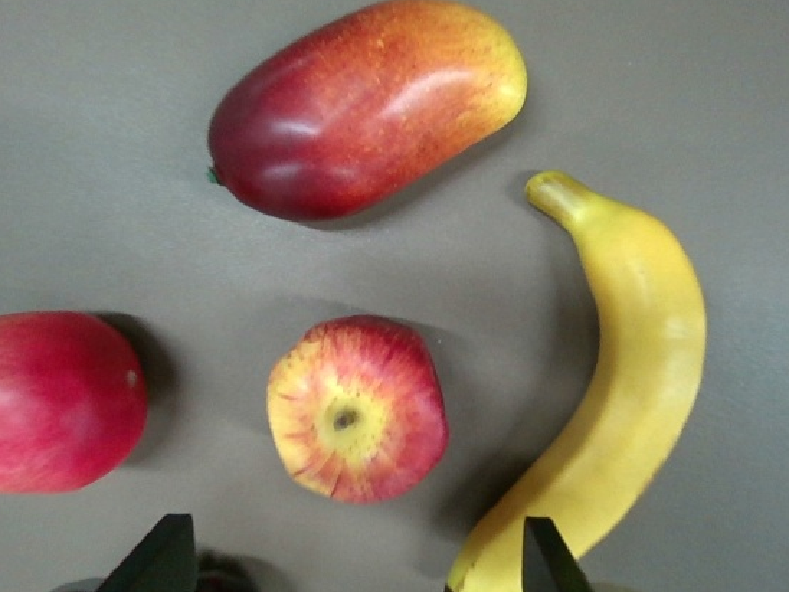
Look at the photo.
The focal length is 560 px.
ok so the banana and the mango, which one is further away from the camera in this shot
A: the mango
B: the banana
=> B
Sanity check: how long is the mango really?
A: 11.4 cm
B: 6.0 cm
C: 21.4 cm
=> A
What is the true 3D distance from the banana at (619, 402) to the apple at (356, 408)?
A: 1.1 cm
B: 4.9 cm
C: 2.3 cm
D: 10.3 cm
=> D
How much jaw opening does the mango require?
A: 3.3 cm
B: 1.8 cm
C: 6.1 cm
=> C
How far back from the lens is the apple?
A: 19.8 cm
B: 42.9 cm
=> A
